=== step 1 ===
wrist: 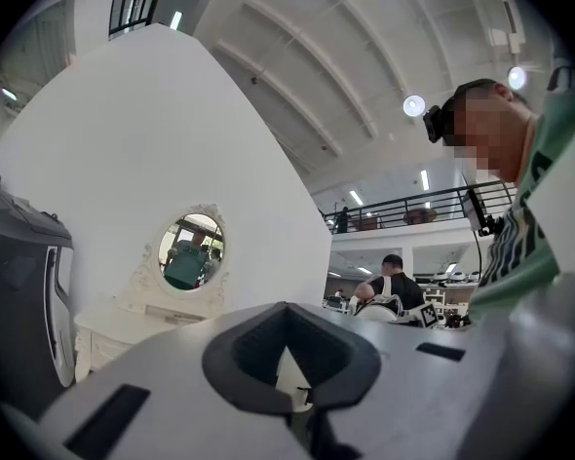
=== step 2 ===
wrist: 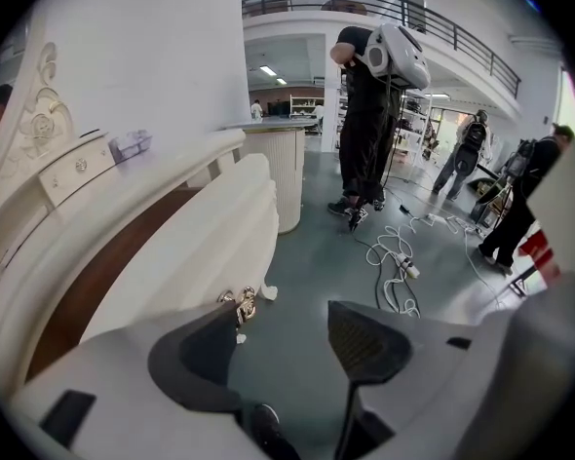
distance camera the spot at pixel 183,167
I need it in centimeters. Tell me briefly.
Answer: About 13.1 cm.
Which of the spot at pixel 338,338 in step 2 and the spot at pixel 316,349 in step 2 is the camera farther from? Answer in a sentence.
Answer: The spot at pixel 316,349 in step 2 sits farther back.
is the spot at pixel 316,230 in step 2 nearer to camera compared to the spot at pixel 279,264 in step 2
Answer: nope
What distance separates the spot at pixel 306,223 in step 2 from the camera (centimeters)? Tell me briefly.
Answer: Roughly 124.6 cm.
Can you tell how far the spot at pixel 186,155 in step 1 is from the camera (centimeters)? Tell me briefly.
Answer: About 94.2 cm.
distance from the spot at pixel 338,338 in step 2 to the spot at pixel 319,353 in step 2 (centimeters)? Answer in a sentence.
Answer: I'd say 68.4 cm.
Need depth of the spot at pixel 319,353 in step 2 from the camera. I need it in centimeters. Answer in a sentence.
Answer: I'd say 54.0 cm.
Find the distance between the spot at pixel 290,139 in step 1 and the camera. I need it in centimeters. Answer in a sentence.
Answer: Its depth is about 549.8 cm.
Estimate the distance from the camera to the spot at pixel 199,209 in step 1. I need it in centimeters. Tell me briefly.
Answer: Estimated at 98.5 cm.
